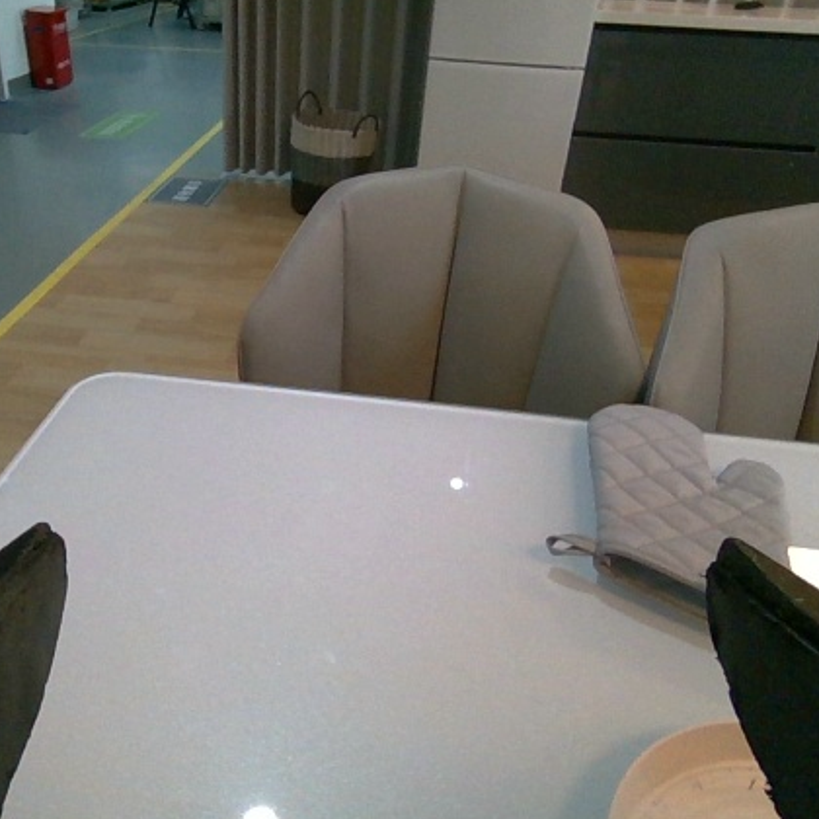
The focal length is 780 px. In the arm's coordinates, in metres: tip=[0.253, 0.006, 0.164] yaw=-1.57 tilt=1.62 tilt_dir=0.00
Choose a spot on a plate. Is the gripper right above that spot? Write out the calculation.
Plate: at (671, 802)
Spot straight below the gripper: below the image
Offset right in the image: about 0.197 m
Offset up in the image: about 0.190 m
Image right, in the arm's axes = (cos(yaw), sin(yaw)) = (cos(-1.57), sin(-1.57)) = (0.001, -1.000)
Image up, in the arm's axes = (-sin(yaw), cos(yaw)) = (1.000, 0.001)
Move = offset right * image right + offset up * image up = 0.197 * (0.001, -1.000) + 0.190 * (1.000, 0.001) = (0.190, -0.197) m
Goal = tip + move = (0.253, 0.006) + (0.190, -0.197) = (0.443, -0.191) m
Length of the move = sqrt(0.190^2 + (-0.197)^2) = 0.274 m
Lined up (within 0.02 m)? 0.274 >= 0.02, so no
